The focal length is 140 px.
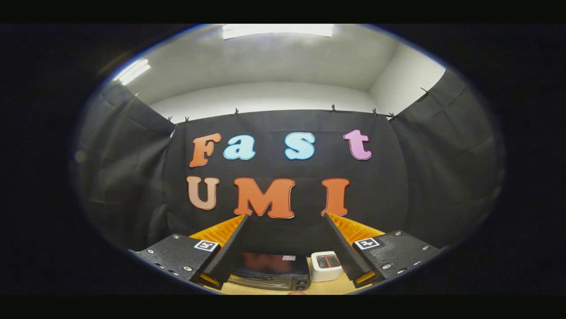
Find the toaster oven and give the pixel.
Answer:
(272, 271)

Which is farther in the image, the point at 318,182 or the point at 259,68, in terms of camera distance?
the point at 259,68

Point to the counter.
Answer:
[327,289]

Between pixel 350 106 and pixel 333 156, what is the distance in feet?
4.91

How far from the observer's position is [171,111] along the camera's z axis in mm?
1609

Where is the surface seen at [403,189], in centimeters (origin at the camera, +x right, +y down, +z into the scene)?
(69.6, 16.4, 64.8)

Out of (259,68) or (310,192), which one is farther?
(259,68)

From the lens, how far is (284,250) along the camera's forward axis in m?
0.60

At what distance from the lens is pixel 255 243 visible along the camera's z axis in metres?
0.62

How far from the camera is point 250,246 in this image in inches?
24.38

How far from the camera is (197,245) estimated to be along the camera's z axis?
0.07 meters

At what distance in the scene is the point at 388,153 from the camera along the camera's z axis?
2.348ft

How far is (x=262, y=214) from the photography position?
2.145 ft

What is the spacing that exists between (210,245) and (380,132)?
1.00 metres

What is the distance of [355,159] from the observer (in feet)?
2.32

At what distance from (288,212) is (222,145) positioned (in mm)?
572

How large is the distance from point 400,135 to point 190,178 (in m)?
1.40

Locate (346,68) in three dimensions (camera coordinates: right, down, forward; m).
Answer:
(0.830, -1.548, 1.450)
